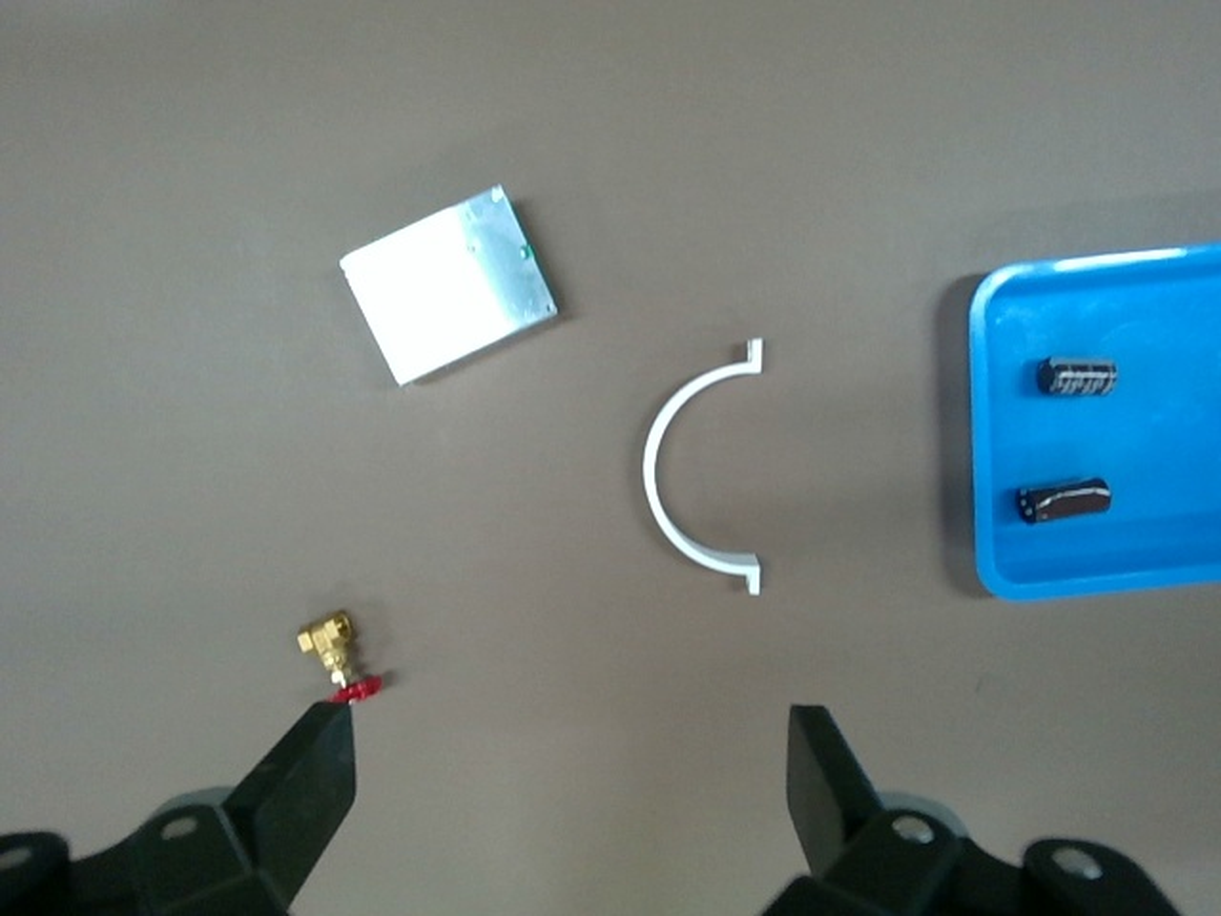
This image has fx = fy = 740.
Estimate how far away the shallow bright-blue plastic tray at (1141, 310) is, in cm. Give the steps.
Physical size ≈ 26.2 cm
Opposite edges: (1093, 256), (1103, 589)
Size in pixels = √((1103 - 1093)² + (589 - 256)²) = 333 px
Depth = focal length · physical size / size in pixels = 740 · 26.2 / 333 = 58.2 cm
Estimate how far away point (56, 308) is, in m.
0.569
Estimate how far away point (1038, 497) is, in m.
0.583
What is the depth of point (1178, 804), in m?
0.649
